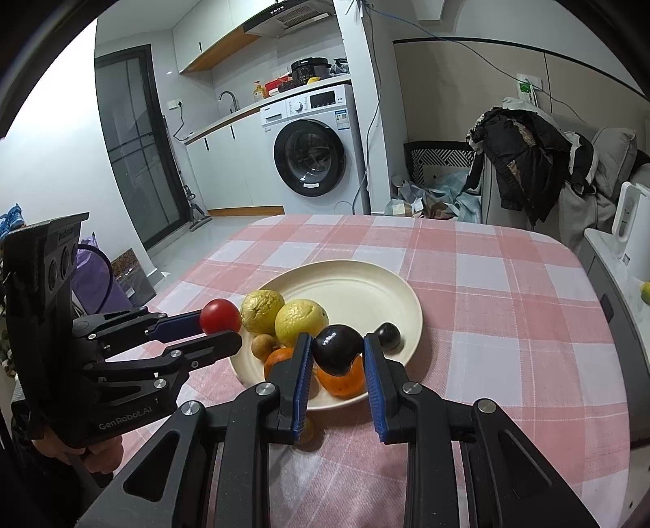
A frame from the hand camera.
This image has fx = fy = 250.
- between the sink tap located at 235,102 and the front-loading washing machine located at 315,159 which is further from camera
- The sink tap
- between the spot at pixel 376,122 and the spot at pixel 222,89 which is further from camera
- The spot at pixel 222,89
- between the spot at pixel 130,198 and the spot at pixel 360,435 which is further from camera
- The spot at pixel 130,198
